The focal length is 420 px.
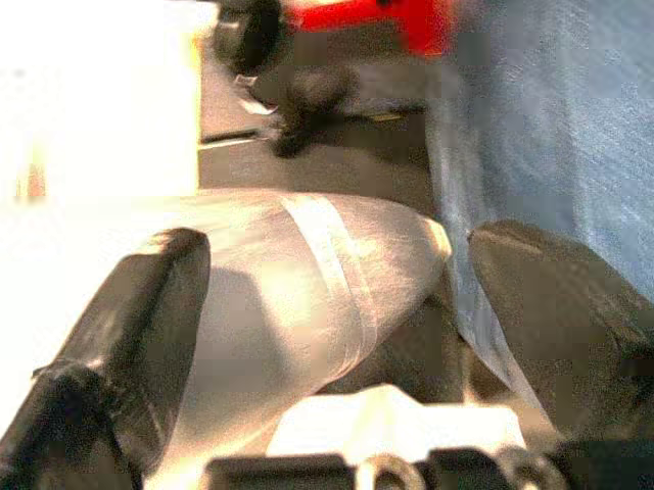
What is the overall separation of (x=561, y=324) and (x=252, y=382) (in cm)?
7.9

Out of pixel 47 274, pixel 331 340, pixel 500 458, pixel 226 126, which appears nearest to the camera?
pixel 500 458

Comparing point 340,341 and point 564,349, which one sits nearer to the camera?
point 564,349

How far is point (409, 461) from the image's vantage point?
60mm

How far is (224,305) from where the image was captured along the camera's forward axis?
0.367ft

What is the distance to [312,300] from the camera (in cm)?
14.2

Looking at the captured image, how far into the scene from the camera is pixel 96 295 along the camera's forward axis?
68mm

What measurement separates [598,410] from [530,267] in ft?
0.088

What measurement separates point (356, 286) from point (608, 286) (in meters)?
0.090

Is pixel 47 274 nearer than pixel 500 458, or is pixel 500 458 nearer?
pixel 500 458

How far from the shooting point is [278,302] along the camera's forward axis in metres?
0.126

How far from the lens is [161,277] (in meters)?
0.071

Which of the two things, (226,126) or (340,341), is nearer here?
(340,341)

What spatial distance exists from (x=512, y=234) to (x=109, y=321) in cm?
8.2

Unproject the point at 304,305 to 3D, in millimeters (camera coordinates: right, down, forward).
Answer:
(-8, 22, 136)

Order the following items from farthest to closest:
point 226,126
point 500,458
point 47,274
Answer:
point 226,126 → point 47,274 → point 500,458

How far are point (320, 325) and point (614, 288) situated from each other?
89 mm

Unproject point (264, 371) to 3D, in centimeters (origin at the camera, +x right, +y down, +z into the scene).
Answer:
(-1.8, 3.7, 11.7)

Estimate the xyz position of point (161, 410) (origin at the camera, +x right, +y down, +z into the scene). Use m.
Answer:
(-0.028, 0.029, 0.069)

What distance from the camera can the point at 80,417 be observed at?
54 millimetres

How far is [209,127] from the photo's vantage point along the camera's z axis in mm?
834

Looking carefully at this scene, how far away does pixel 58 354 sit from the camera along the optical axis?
0.060 meters

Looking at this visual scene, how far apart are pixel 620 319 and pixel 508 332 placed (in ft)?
0.104
